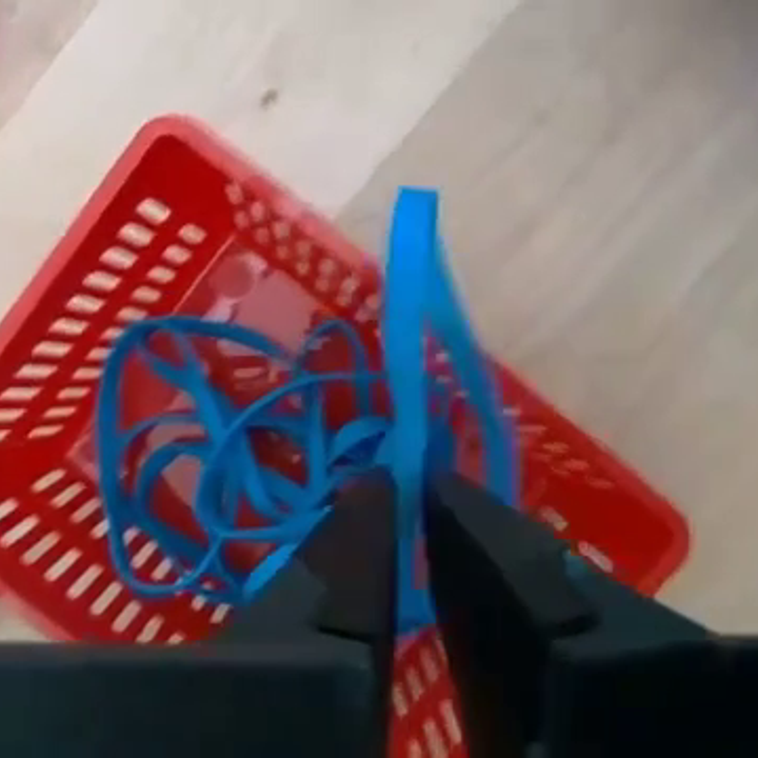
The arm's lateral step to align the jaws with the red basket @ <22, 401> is 92 mm to the left.
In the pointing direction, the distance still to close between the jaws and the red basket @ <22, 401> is 65 mm.
